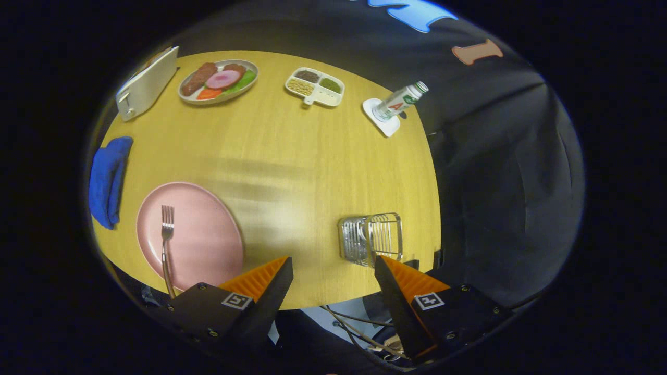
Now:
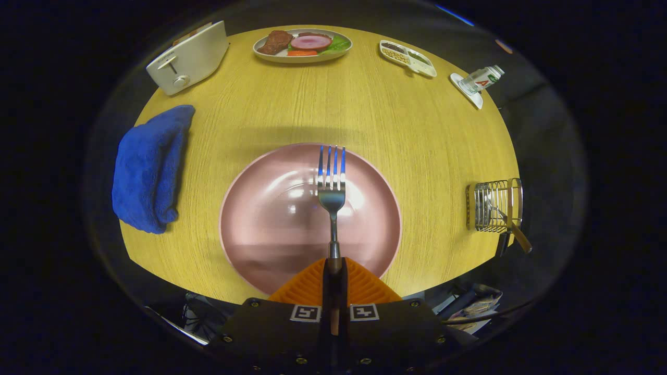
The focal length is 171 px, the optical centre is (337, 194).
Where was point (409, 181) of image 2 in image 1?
[261, 214]
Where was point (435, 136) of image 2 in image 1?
[305, 171]
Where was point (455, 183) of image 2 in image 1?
[322, 217]
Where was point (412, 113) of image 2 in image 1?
[285, 149]
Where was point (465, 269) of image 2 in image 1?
[346, 297]
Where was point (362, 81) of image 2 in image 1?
[249, 121]
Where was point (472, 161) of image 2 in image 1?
[353, 193]
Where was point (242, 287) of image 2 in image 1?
[153, 279]
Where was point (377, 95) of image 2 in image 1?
[255, 134]
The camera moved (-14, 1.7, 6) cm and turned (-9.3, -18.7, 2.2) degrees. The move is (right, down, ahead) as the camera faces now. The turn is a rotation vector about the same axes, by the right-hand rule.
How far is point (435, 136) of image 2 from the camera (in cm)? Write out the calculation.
Same point in image 1: (305, 171)
Lens distortion: too large to triangulate
Depth by eye ≈ 25.9 cm
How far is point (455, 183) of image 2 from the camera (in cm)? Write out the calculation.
Same point in image 1: (322, 217)
Lens distortion: too large to triangulate
Depth by eye ≈ 25.5 cm
